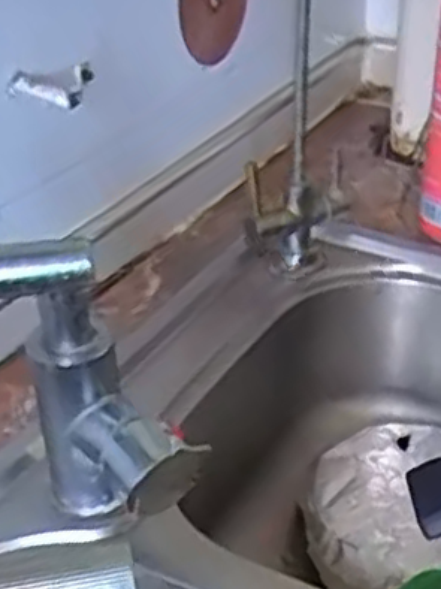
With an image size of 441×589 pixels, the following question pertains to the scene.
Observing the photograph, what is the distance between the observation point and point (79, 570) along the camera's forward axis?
1.063 ft

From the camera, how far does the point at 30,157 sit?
0.664 m

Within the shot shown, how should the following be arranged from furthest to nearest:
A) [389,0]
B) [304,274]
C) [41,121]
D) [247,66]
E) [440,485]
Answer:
[389,0] → [247,66] → [304,274] → [41,121] → [440,485]

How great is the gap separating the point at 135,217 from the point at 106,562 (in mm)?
457

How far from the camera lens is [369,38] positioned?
41.93 inches

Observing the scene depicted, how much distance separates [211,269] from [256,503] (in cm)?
18.7

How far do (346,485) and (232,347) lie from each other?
13.7 centimetres

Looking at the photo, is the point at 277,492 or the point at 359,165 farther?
the point at 359,165

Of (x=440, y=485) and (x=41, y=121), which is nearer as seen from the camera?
(x=440, y=485)

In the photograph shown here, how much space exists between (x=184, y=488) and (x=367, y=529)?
21.2 centimetres

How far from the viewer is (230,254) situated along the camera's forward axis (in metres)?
0.761

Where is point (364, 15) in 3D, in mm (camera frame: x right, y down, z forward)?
(159, -303, 1041)

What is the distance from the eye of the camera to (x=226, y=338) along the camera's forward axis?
2.231 ft

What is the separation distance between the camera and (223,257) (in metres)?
0.756

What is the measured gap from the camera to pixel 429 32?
884 mm

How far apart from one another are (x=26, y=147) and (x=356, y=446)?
1.087 ft

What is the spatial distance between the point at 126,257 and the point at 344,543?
27.9 cm

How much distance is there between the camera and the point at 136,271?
0.746 meters

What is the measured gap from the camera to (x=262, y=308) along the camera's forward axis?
0.716 meters

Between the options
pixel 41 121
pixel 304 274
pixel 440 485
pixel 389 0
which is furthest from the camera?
pixel 389 0

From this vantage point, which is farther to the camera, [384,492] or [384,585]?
[384,492]

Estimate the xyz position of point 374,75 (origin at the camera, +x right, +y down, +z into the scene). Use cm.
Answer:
(17.9, -25.0, 108.3)

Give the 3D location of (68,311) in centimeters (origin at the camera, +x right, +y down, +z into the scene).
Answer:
(-7.3, 0.9, 46.1)
